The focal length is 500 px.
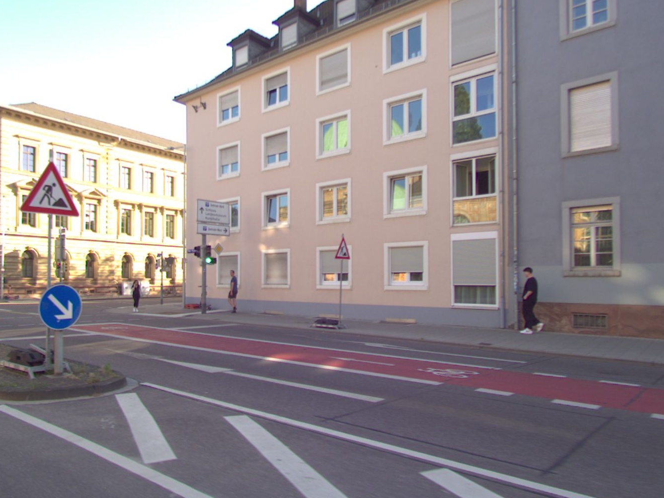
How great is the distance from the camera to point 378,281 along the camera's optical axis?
62.8ft

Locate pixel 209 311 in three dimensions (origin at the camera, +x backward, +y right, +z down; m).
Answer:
(-23.38, -5.90, 2.91)

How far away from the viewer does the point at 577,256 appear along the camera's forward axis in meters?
15.6

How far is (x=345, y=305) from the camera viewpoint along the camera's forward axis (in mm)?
19946

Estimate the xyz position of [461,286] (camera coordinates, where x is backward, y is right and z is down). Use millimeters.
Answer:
(-17663, 4342, 1250)

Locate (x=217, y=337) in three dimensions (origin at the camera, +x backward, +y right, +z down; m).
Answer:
(-13.04, -3.07, 2.31)

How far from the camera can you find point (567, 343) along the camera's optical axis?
1288cm

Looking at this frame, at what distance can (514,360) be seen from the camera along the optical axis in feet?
34.0

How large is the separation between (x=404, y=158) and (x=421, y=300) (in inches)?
198

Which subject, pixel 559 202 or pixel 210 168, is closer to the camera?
pixel 559 202

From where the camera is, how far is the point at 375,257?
19.3 meters

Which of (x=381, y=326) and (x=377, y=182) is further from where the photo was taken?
(x=377, y=182)

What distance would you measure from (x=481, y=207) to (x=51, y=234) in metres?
41.0

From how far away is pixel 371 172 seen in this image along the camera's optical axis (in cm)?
1955

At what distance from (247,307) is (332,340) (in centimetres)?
1098

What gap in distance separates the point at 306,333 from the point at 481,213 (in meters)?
7.09

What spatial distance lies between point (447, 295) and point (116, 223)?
140ft

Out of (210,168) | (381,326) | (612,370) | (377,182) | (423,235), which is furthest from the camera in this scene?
(210,168)

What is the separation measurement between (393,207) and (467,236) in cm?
305

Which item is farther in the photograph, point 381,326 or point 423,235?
point 423,235

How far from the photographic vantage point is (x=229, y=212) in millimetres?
22982

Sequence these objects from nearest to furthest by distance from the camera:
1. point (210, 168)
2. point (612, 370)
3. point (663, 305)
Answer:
1. point (612, 370)
2. point (663, 305)
3. point (210, 168)

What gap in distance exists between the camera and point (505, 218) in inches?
654
